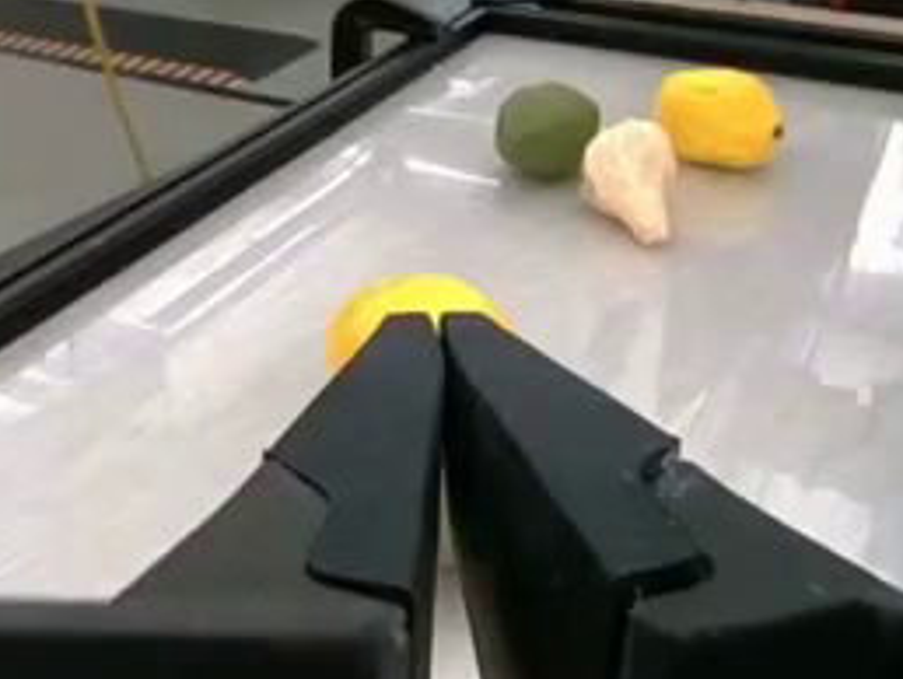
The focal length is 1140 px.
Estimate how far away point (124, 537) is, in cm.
33.8
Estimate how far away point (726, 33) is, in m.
0.755
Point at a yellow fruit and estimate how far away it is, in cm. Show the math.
Location: (719, 103)
Opposite edges: (721, 71), (721, 166)
Span in pixels = 166 - 71 = 95 px
Actual span: about 4.8 cm
Depth = focal length * actual span / span in pixels = 1140 * 4.8 / 95 = 57.6 cm
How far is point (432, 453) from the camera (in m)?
0.077
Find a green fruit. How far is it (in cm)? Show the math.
Location: (547, 120)
Opposite edges: (523, 173), (565, 88)
Span in pixels = sqrt((565 - 523)^2 + (173 - 88)^2) = 95 px
Actual span: about 4.7 cm
Depth = focal length * actual span / span in pixels = 1140 * 4.7 / 95 = 56.4 cm
